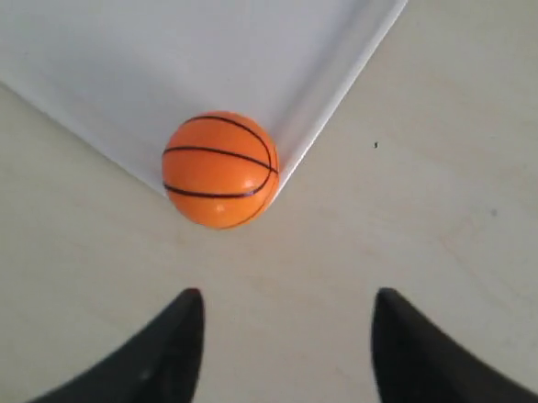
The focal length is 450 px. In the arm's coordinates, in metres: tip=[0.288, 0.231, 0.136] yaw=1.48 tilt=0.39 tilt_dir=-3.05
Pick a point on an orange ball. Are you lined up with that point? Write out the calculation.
Orange ball: at (221, 164)
Where the gripper would land: (304, 262)
Error right in the picture ≈ -0.038 m
Error up in the picture ≈ 0.050 m
Picture right, in the arm's axes = (cos(yaw), sin(yaw)) = (cos(1.48), sin(1.48)) = (0.091, 0.996)
Picture up, in the arm's axes = (-sin(yaw), cos(yaw)) = (-0.996, 0.091)
Move = error right × picture right + error up × picture up = -0.038 × (0.091, 0.996) + 0.050 × (-0.996, 0.091) = (-0.053, -0.033) m
Target = tip + move = (0.288, 0.231) + (-0.053, -0.033) = (0.235, 0.198) m
Distance to move = √((-0.053)² + (-0.033)²) = 0.062 m
Lined up (within 0.02 m)? 0.062 ≥ 0.02, so no
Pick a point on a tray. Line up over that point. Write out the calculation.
Tray: at (119, 71)
Where the gripper would land: (304, 262)
Error right in the picture ≈ -0.114 m
Error up in the picture ≈ 0.111 m
Picture right, in the arm's axes = (cos(yaw), sin(yaw)) = (cos(1.48), sin(1.48)) = (0.091, 0.996)
Picture up, in the arm's axes = (-sin(yaw), cos(yaw)) = (-0.996, 0.091)
Move = error right × picture right + error up × picture up = -0.114 × (0.091, 0.996) + 0.111 × (-0.996, 0.091) = (-0.121, -0.103) m
Target = tip + move = (0.288, 0.231) + (-0.121, -0.103) = (0.167, 0.128) m
Distance to move = √((-0.121)² + (-0.103)²) = 0.159 m
Lined up before moving (within 0.02 m)? 0.159 ≥ 0.02, so no
